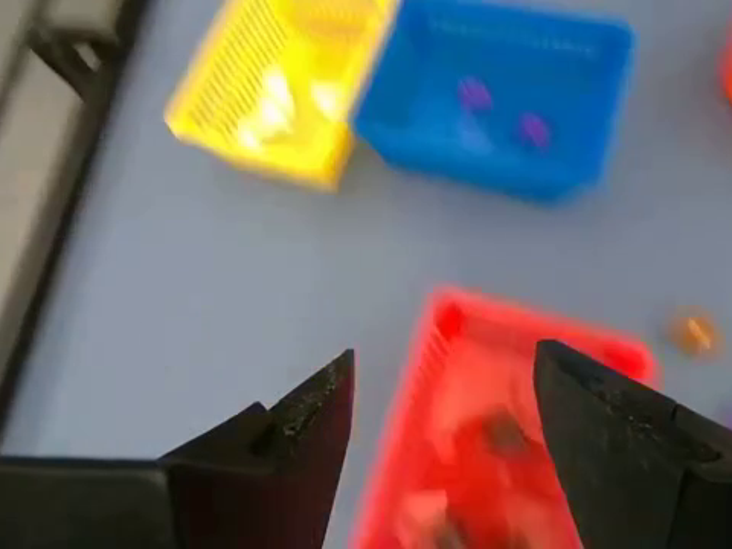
<question>Give me the range from the camera to pixel [719, 366].</question>
<answer>27.3 cm</answer>
<question>Compare pixel [148, 366] with pixel [513, 176]: which one is closer to the camera?</question>
<answer>pixel [513, 176]</answer>
<question>Need the camera-distance difference: pixel [177, 266] minus pixel [548, 522].</question>
<answer>10.2 cm</answer>
<question>Say the depth of pixel [353, 293].</question>
<answer>33.1 cm</answer>
<question>distance camera pixel [694, 75]</question>
<answer>33.2 cm</answer>
<question>Give an estimate of the distance between pixel [513, 176] and pixel [548, 522].</question>
<answer>19.8 cm</answer>
